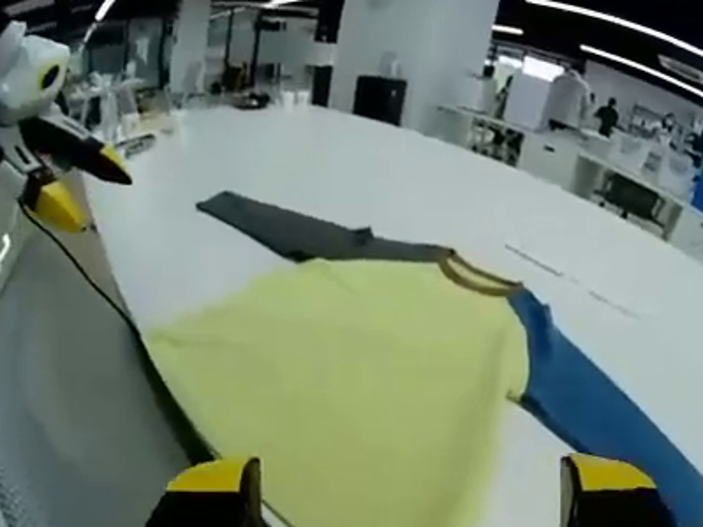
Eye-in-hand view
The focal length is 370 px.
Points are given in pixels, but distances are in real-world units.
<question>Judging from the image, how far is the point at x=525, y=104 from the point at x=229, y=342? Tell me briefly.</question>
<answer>approx 259 cm</answer>
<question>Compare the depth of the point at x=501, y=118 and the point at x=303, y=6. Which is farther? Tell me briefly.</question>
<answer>It's the point at x=303, y=6.</answer>
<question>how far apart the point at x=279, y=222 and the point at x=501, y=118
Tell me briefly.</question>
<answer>Best guess: 240 cm.</answer>
